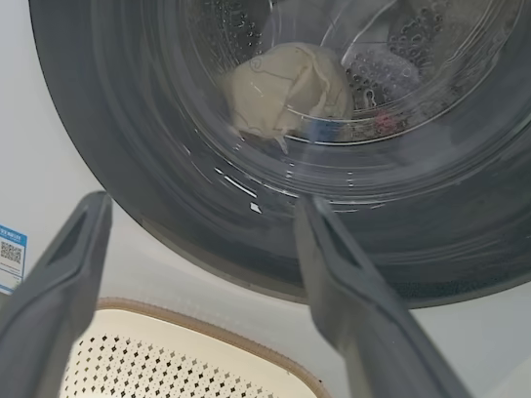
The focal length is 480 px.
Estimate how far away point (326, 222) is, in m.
0.090
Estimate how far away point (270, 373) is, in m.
0.482
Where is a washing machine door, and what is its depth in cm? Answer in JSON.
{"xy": [102, 70], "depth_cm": 39.1}
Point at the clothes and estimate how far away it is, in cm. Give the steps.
Location: (287, 87)
Endpoints: (232, 119), (343, 67)
Span in pixels = sqrt((343 - 232)**2 + (119 - 67)**2) = 123 px
Physical span ~ 10.9 cm
Distance = focal length * physical span / span in pixels = 480 * 10.9 / 123 = 42.5 cm
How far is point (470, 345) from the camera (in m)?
0.455
